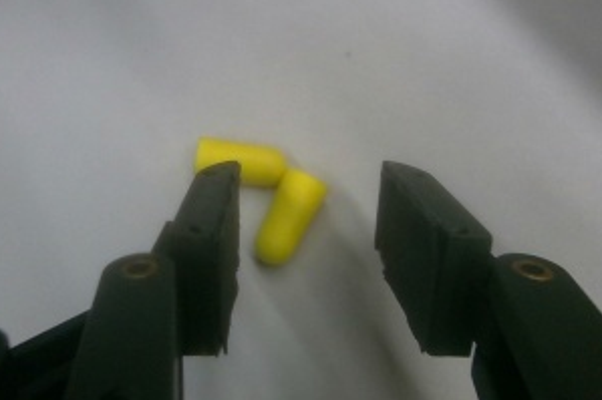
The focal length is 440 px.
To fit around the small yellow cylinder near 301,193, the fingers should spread 0.011 meters.
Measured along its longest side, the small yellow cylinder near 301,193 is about 0.026 meters.
